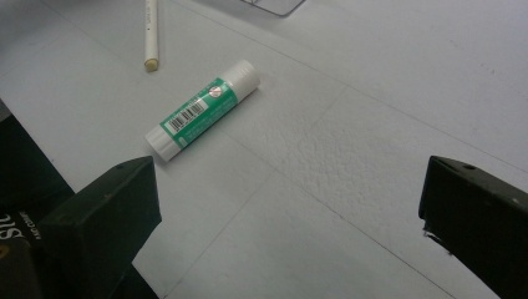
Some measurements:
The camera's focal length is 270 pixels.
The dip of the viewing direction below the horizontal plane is 61°.
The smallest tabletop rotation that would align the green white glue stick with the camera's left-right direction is 43°.
